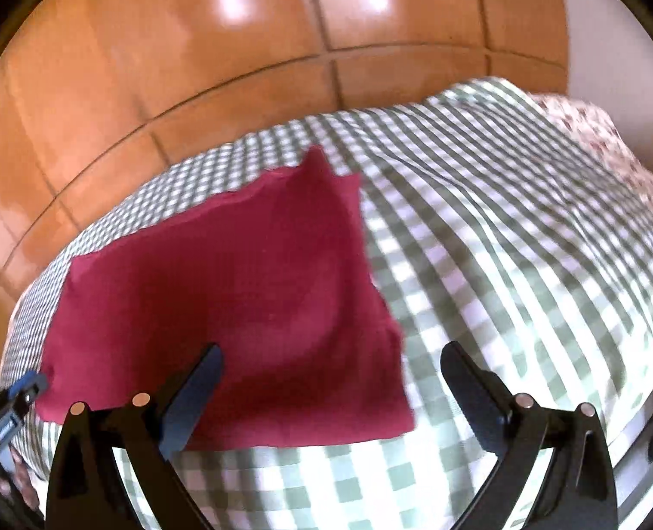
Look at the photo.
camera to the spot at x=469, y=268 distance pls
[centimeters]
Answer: 16.3 centimeters
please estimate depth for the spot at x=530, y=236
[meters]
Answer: 0.187 meters
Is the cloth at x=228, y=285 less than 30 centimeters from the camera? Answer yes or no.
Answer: yes
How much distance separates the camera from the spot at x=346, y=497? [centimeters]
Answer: 10.1 centimeters
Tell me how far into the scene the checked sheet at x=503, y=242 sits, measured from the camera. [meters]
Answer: 0.189 meters
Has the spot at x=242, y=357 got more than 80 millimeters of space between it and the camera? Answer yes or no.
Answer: yes
